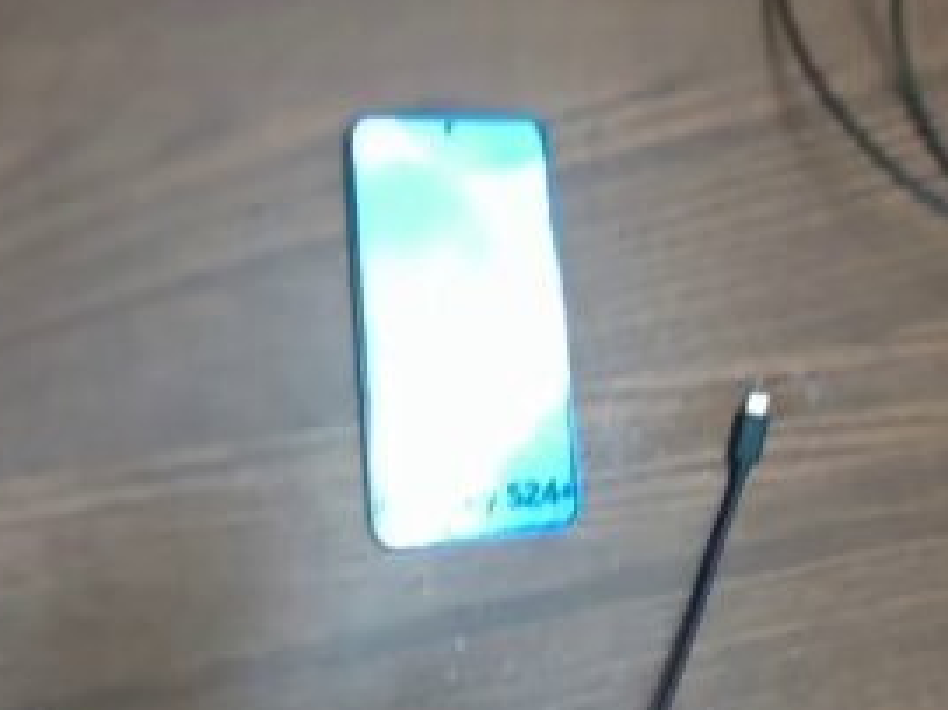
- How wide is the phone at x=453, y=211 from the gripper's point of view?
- 76 mm
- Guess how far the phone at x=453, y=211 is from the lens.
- 424 mm
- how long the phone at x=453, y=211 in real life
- 158 mm
